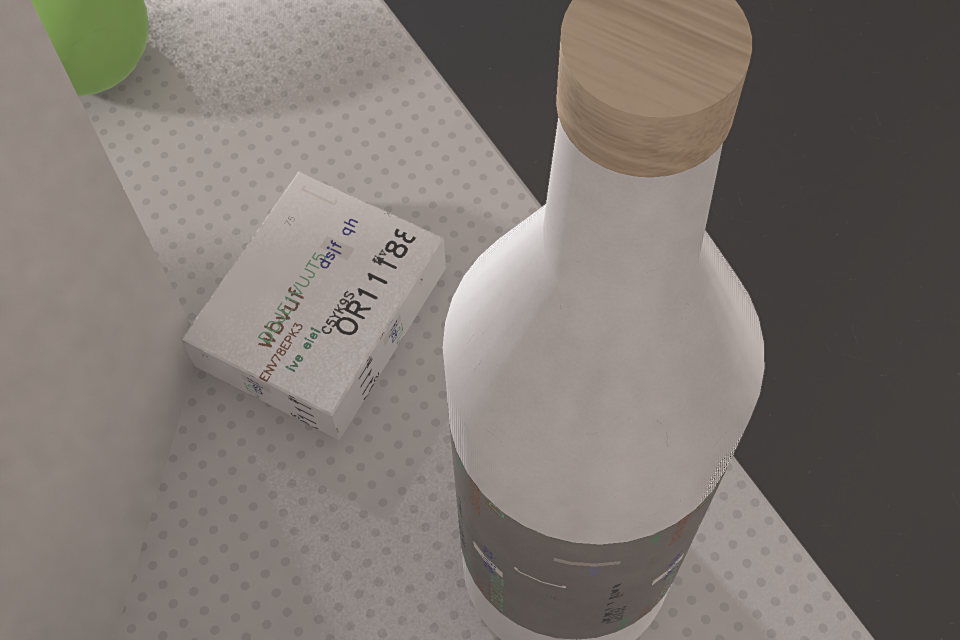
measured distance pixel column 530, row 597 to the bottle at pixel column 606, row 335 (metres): 0.149
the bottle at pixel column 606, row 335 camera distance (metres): 0.259
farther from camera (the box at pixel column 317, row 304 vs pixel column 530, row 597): box at pixel column 317, row 304
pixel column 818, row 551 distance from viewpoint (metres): 1.234
